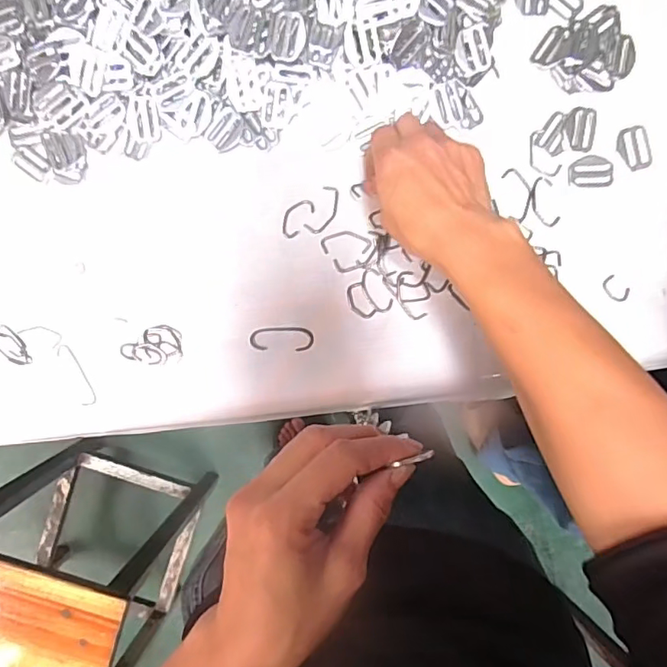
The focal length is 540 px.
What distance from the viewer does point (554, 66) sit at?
0.444 meters

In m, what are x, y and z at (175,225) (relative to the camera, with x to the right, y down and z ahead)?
(-0.127, -0.084, 0.428)

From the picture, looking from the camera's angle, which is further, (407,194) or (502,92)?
(502,92)

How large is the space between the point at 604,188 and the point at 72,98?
1.360 feet

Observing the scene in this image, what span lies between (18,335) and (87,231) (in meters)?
0.100

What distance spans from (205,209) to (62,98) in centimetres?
13.3

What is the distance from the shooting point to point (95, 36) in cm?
40.8

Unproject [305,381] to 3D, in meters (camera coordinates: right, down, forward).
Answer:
(-0.024, 0.040, 0.428)

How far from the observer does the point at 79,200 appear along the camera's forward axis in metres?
0.424

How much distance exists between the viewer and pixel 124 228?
1.403ft

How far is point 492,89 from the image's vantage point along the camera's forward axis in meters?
0.441

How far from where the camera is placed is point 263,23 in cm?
41.1

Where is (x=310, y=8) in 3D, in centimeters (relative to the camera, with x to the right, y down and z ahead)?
(-1.8, -23.0, 41.0)

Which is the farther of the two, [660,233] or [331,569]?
[660,233]

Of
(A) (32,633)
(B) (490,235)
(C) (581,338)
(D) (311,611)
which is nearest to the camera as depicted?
(D) (311,611)

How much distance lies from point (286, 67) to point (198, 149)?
0.090 metres

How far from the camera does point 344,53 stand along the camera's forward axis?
42.5 centimetres

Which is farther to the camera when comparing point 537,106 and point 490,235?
point 537,106

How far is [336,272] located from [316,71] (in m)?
0.150

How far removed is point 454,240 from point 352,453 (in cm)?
16.6

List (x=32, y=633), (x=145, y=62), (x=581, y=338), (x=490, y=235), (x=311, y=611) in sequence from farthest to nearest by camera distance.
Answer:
1. (x=32, y=633)
2. (x=145, y=62)
3. (x=490, y=235)
4. (x=581, y=338)
5. (x=311, y=611)

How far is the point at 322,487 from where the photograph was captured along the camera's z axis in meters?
0.220

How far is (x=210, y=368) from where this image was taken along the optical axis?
42.4 centimetres
